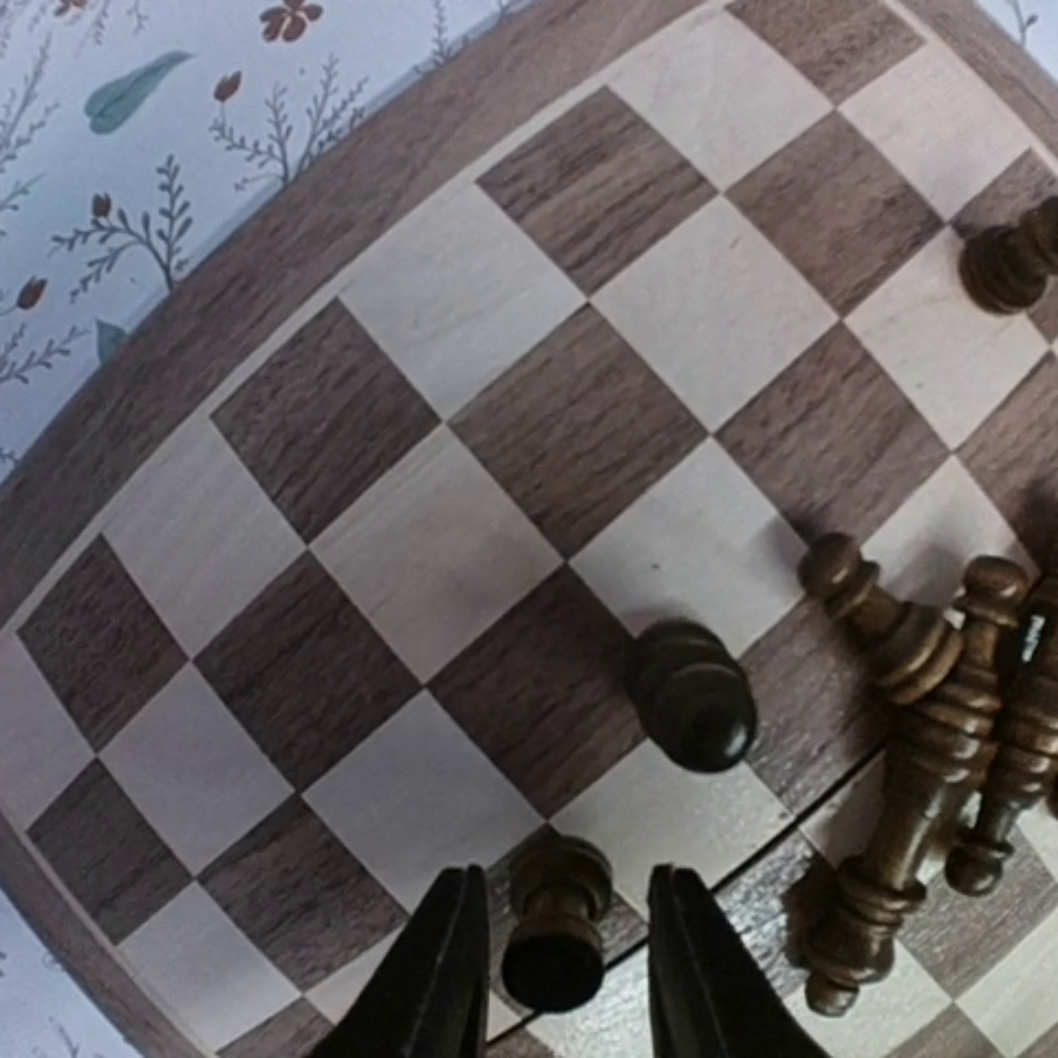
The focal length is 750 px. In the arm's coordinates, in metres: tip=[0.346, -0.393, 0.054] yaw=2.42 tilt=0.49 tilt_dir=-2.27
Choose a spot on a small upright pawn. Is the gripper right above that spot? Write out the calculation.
Small upright pawn: at (556, 953)
Where the gripper would land: (569, 898)
Error right in the picture ≈ -0.002 m
Error up in the picture ≈ -0.003 m
Picture right, in the arm's axes = (cos(yaw), sin(yaw)) = (cos(2.42), sin(2.42)) = (-0.751, 0.661)
Picture up, in the arm's axes = (-sin(yaw), cos(yaw)) = (-0.661, -0.751)
Move = error right · picture right + error up · picture up = -0.002 · (-0.751, 0.661) + (-0.003) · (-0.661, -0.751) = (0.003, 0.001) m
Goal = tip + move = (0.346, -0.393) + (0.003, 0.001) = (0.349, -0.392) m
Length of the move = √(0.003² + 0.001²) = 0.003 m
Lined up (within 0.02 m)? 0.003 < 0.02, so yes
